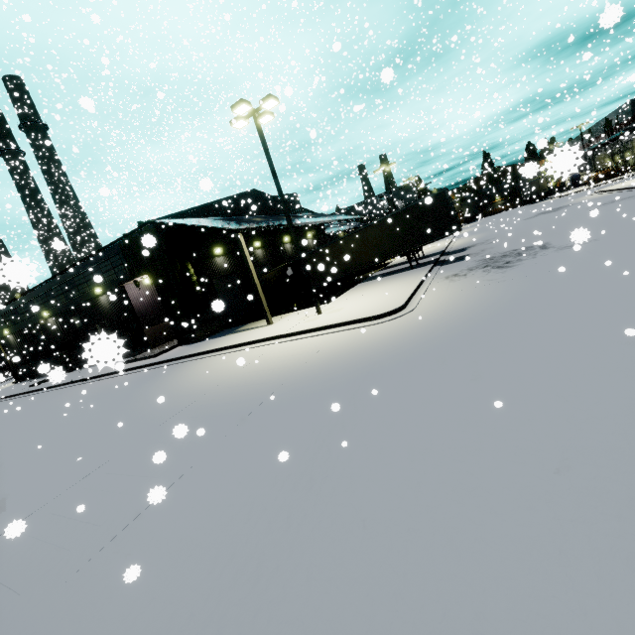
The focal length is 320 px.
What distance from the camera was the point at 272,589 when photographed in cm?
312

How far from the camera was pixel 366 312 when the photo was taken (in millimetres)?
13008

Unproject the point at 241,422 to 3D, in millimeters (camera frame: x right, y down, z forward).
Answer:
(-1714, 2363, 7168)

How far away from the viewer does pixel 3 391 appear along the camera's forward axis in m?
31.0

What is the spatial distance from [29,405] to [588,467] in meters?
26.2

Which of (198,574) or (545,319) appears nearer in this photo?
(198,574)

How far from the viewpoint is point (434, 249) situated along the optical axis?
102 feet

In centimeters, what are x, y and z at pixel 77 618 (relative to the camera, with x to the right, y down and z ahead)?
(-265, 334, 352)

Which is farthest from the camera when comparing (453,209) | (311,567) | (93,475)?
(453,209)

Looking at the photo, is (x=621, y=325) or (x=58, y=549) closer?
(x=58, y=549)

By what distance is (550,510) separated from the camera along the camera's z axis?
3.00m

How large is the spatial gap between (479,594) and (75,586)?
470 centimetres

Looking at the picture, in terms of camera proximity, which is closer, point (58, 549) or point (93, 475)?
point (58, 549)

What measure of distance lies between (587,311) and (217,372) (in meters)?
11.4

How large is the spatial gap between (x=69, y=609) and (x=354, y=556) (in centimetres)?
342

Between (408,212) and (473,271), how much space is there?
694cm

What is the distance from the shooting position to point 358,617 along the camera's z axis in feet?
8.69

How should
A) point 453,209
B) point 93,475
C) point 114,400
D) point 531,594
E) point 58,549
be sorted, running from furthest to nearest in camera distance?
point 453,209, point 114,400, point 93,475, point 58,549, point 531,594

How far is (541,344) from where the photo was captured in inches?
244

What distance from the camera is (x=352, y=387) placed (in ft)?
23.1

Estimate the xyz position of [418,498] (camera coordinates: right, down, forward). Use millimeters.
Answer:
(1144, 2057, 3607)

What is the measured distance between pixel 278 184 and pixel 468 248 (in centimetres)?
1731

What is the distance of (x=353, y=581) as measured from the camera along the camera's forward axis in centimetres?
294
